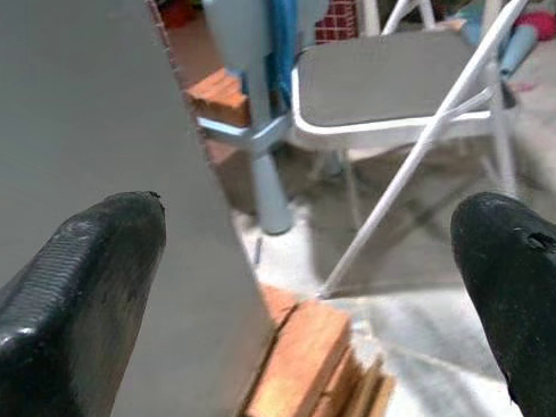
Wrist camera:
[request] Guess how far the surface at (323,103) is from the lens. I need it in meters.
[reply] From where the picture was taken, the surface at (323,103) is about 0.809 m away.
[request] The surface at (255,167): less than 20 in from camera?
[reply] no
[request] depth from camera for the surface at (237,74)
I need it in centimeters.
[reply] In this image, the depth of the surface at (237,74) is roughly 89.1 cm.
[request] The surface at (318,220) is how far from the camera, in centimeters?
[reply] The surface at (318,220) lies at roughly 116.2 cm from the camera.
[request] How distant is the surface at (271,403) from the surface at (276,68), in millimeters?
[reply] The actual distance between the surface at (276,68) and the surface at (271,403) is close to 634 mm.
